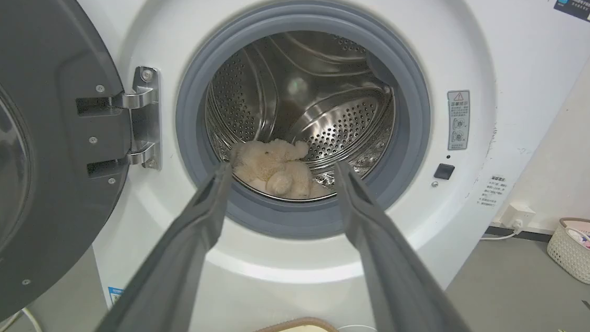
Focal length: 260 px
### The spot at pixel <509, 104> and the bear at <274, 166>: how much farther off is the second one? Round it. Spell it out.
Twenty-five centimetres.

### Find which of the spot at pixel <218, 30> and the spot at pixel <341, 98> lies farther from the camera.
The spot at pixel <341, 98>.

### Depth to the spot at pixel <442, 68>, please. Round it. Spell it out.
Thirty centimetres.

